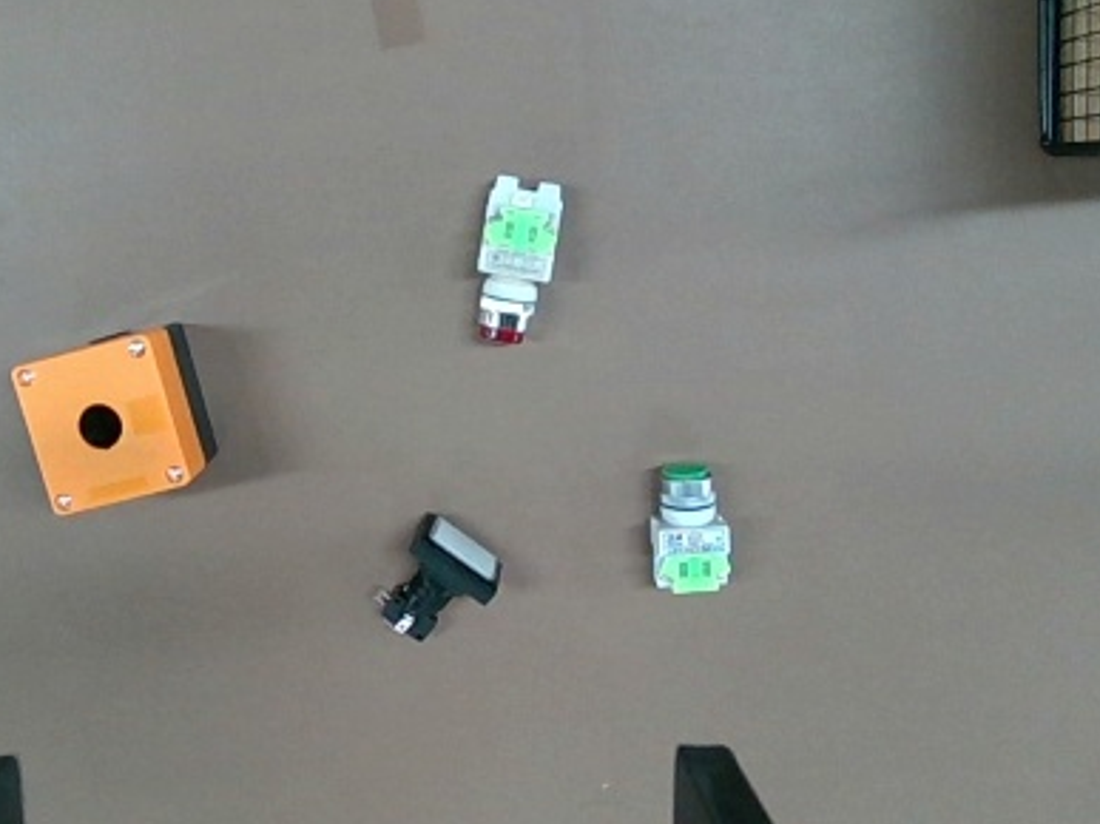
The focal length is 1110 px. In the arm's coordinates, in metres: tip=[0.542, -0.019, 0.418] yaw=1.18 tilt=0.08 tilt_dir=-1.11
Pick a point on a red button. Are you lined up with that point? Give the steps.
Red button: at (518, 248)
Going straight down, the gripper lands at: (450, 356)
Offset right in the image: about 0.036 m
Offset up in the image: about 0.058 m
Image right, in the arm's axes = (cos(yaw), sin(yaw)) = (cos(1.18), sin(1.18)) = (0.381, 0.925)
Image up, in the arm's axes = (-sin(yaw), cos(yaw)) = (-0.925, 0.381)
Move = offset right * image right + offset up * image up = 0.036 * (0.381, 0.925) + 0.058 * (-0.925, 0.381) = (-0.040, 0.055) m
Target = tip + move = (0.542, -0.019) + (-0.040, 0.055) = (0.502, 0.036) m
Length of the move = sqrt((-0.040)^2 + 0.055^2) = 0.068 m
Lined up (within 0.02 m)? 0.068 >= 0.02, so no
